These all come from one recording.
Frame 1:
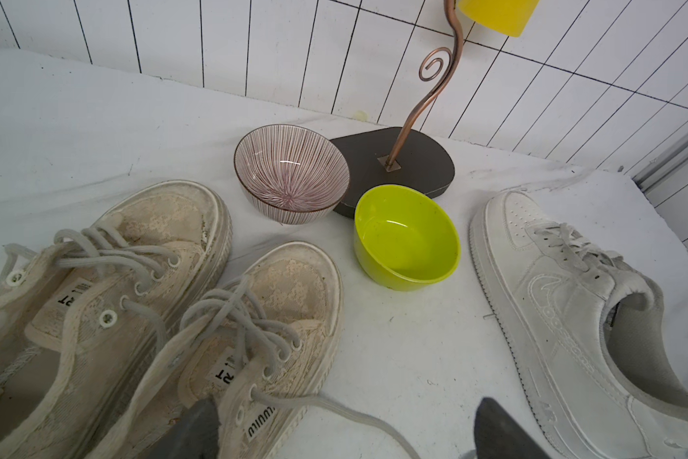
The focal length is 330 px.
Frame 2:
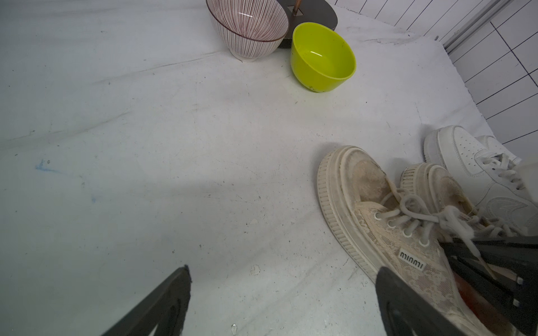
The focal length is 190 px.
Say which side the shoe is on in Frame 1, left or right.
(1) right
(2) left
(1)
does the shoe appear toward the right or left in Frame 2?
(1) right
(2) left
(1)
